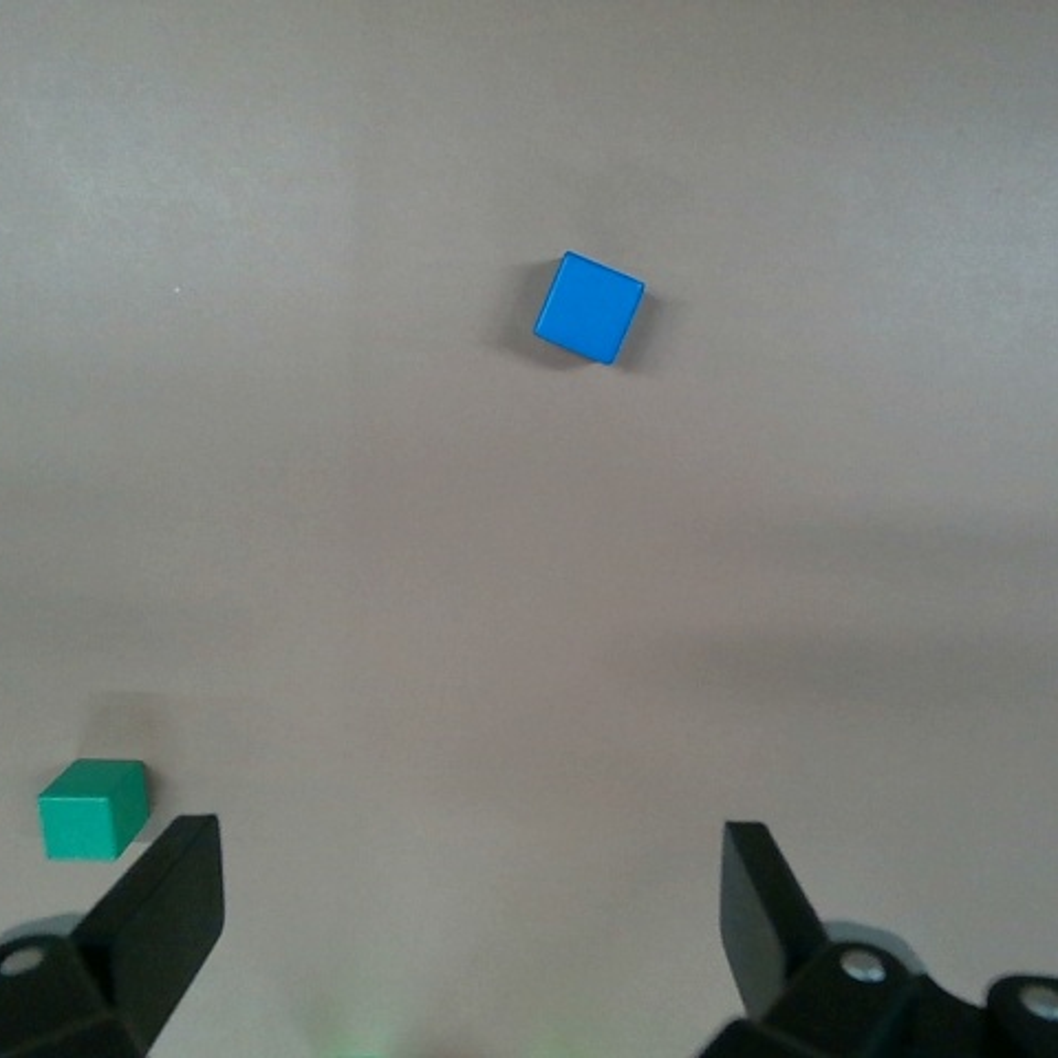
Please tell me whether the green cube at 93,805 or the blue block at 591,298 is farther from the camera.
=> the green cube
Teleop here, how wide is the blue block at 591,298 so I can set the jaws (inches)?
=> 1.9 in
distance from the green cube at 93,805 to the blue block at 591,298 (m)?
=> 0.460 m
